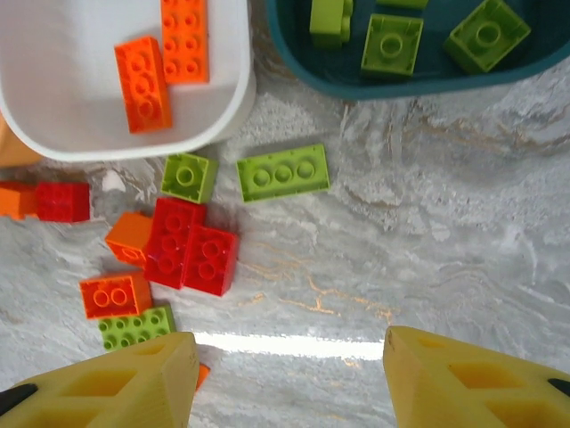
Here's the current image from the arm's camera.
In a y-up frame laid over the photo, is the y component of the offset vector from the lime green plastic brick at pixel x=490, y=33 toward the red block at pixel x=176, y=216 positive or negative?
Negative.
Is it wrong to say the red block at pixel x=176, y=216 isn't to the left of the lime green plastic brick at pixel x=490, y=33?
Yes.
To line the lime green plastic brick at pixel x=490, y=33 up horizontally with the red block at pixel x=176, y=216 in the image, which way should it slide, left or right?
Left.
